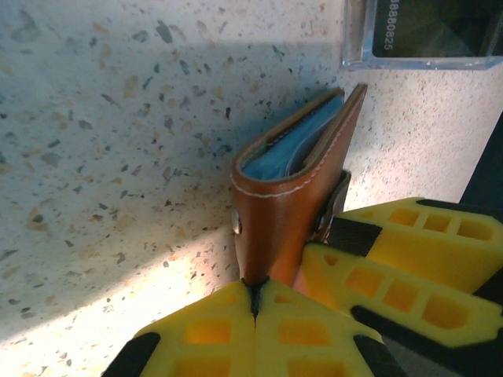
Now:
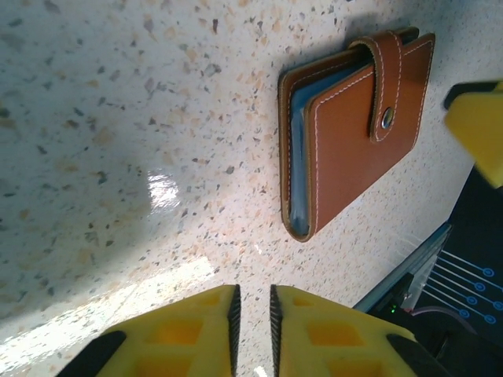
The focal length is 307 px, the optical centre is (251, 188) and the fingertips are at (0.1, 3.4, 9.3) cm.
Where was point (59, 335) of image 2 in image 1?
out of view
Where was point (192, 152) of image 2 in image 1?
[203, 223]
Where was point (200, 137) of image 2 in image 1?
[210, 209]
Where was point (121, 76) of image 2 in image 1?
[142, 169]
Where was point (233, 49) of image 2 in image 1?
[244, 129]
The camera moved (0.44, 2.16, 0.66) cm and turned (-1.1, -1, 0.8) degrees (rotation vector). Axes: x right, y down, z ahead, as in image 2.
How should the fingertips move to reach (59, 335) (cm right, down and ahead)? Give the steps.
In image 1: out of view, so can't triangulate
Depth: about 9.1 cm
Right of the camera: about -5.8 cm
Down from the camera: about 4.5 cm
Offset = (right, down, depth) - fingertips = (-5.8, 4.5, 9.1) - (0.1, 3.4, 9.3) = (-5.9, 1.1, -0.2) cm
Between the fingers? no
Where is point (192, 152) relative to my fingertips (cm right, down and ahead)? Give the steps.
In image 1: (203, 223)
Lens distortion: small
Corrected for the turn = (203, 223) rotated by (1.1, 1, -0.8) degrees = (209, 218)
Disparity in y = 218 - 152 = 66 px
Pixels from centre = 218 - 188 = 30 px
Depth = (focal length * move down - pixels from centre * move ahead) / disparity = (307 * 2.16 - 30 * 0.66) / 66 = (663.12 - 19.8) / 66 = 643.32 / 66 = 9.7 cm
Right of the camera = (x - centre x) * depth / focal length = (192 - 251) * 9.7 / 307 = -1.9 cm
Down from the camera = (y - centre y) * depth / focal length = (152 - 188) * 9.7 / 307 = -1.1 cm
Offset = (right, down, depth) - fingertips = (-1.9, -1.1, 9.7) - (0.1, 3.4, 9.3) = (-2.0, -4.5, 0.4) cm
Between the fingers? no
